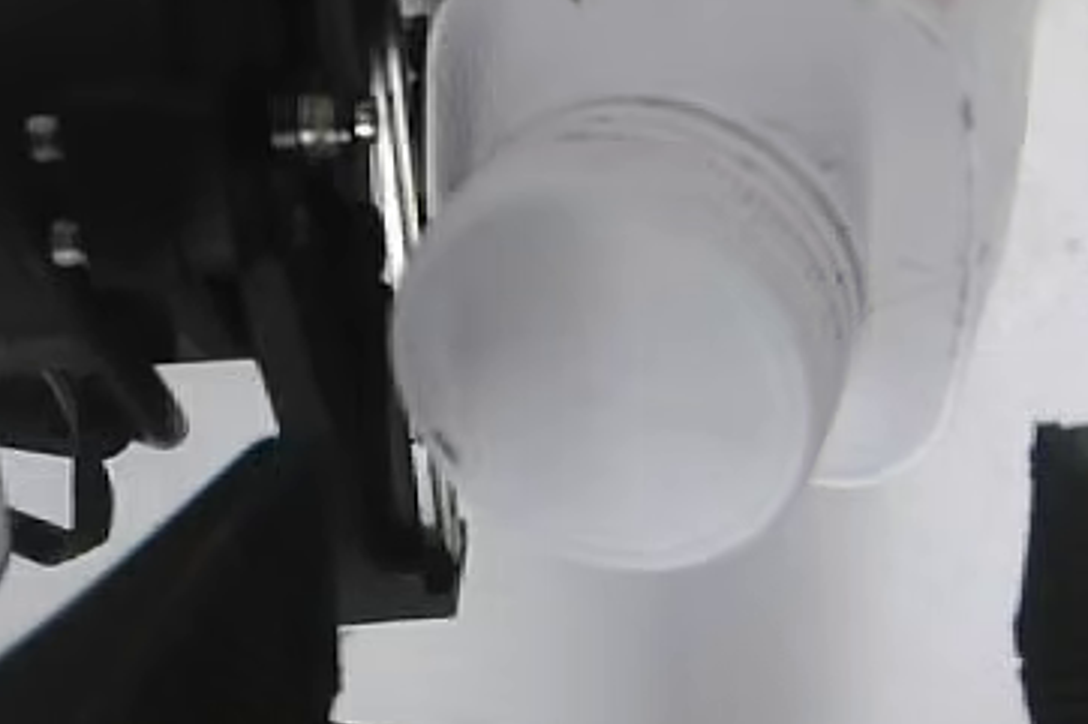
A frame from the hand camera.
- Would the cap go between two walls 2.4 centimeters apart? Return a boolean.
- False
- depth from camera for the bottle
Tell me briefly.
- 13.3 centimeters or so.
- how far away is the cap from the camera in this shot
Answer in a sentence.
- It's 12.0 centimeters away.
